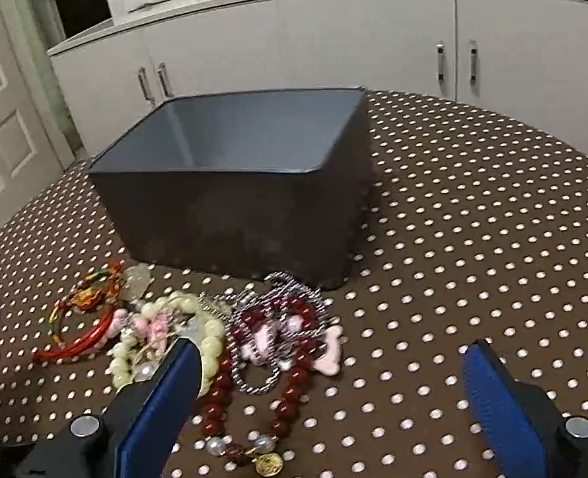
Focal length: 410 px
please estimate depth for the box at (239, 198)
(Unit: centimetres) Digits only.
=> 17.8
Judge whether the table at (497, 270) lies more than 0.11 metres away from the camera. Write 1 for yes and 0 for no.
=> 1
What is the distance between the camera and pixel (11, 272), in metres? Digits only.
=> 0.267
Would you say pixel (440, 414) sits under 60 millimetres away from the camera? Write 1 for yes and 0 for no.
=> 0
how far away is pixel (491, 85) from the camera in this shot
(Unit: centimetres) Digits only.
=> 76.0
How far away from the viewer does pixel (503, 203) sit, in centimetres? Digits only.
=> 22.4
